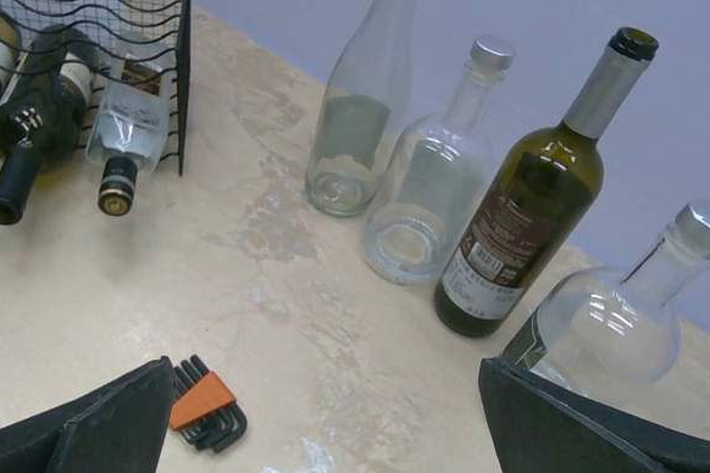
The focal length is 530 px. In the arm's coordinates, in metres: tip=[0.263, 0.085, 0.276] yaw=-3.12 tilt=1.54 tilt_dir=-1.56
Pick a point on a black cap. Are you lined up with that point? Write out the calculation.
Black cap: at (632, 42)
Spot straight below the gripper: below the picture
Error right in the picture ≈ 0.188 m
Error up in the picture ≈ 0.234 m
Picture right, in the arm's axes = (cos(yaw), sin(yaw)) = (cos(-3.12), sin(-3.12)) = (-1.000, -0.022)
Picture up, in the arm's axes = (-sin(yaw), cos(yaw)) = (0.022, -1.000)
Move = error right · picture right + error up · picture up = 0.188 · (-1.000, -0.022) + 0.234 · (0.022, -1.000) = (-0.183, -0.238) m
New position = tip + move = (0.263, 0.085) + (-0.183, -0.238) = (0.080, -0.153) m
Length of the move = √((-0.183)² + (-0.238)²) = 0.300 m
Lined up (within 0.02 m)? 0.300 ≥ 0.02, so no
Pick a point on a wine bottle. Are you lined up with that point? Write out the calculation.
Wine bottle: at (547, 185)
Spot straight below the gripper: below the picture
Error right in the picture ≈ 0.180 m
Error up in the picture ≈ 0.219 m
Picture right, in the arm's axes = (cos(yaw), sin(yaw)) = (cos(-3.12), sin(-3.12)) = (-1.000, -0.022)
Picture up, in the arm's axes = (-sin(yaw), cos(yaw)) = (0.022, -1.000)
Move = error right · picture right + error up · picture up = 0.180 · (-1.000, -0.022) + 0.219 · (0.022, -1.000) = (-0.175, -0.223) m
New position = tip + move = (0.263, 0.085) + (-0.175, -0.223) = (0.088, -0.138) m
Length of the move = √((-0.175)² + (-0.223)²) = 0.283 m
Lined up (within 0.02 m)? 0.283 ≥ 0.02, so no
